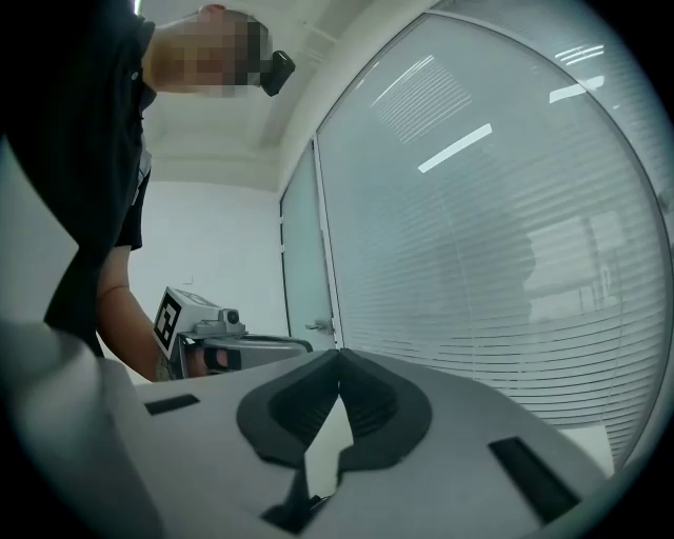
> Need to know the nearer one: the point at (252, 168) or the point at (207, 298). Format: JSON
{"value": "point at (207, 298)"}
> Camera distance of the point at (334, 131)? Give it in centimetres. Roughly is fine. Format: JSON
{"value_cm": 80}
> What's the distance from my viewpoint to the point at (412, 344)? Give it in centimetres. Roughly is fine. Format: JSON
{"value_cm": 45}
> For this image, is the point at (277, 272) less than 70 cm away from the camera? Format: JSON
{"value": false}
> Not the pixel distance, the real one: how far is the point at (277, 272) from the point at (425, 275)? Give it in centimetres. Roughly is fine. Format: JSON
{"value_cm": 144}
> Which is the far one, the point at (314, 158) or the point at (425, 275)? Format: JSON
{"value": "point at (314, 158)"}
